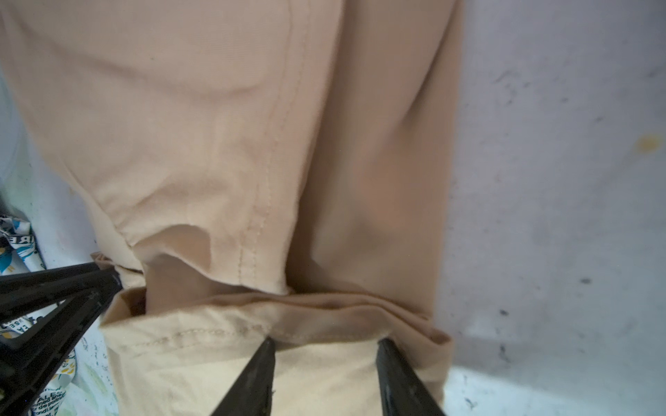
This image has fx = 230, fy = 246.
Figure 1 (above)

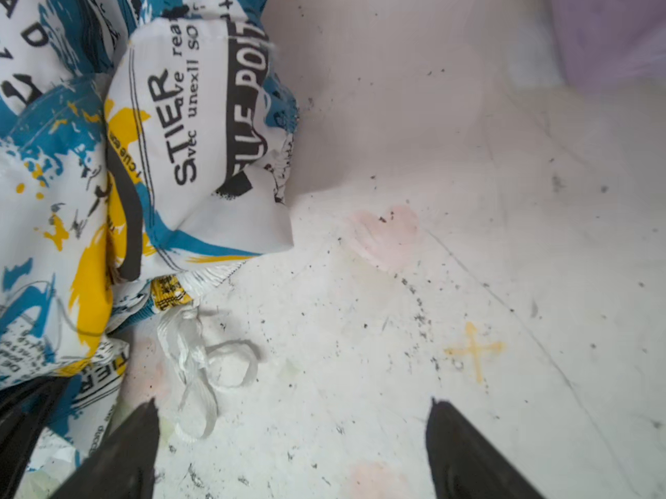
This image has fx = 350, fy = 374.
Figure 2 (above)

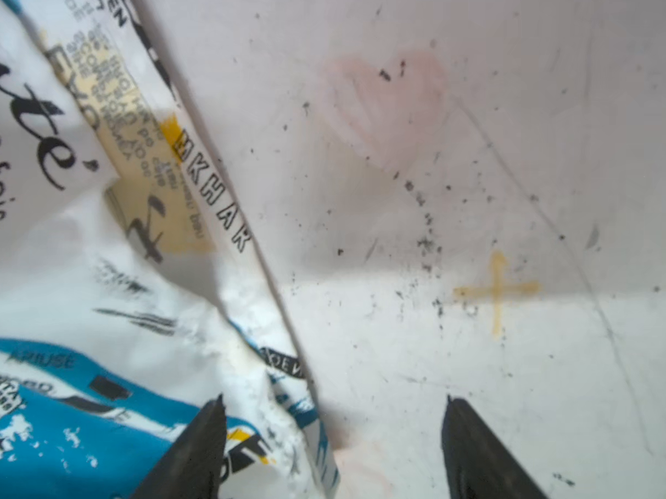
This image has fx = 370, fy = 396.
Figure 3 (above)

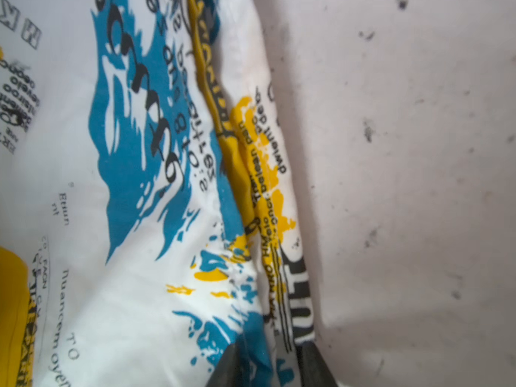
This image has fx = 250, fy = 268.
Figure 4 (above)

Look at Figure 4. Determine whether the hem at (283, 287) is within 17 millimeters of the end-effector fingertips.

nope

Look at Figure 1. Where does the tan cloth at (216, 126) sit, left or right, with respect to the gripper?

Left, as far as I can tell.

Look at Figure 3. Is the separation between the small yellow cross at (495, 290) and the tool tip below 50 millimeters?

nope

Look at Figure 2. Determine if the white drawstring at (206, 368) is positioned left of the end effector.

yep

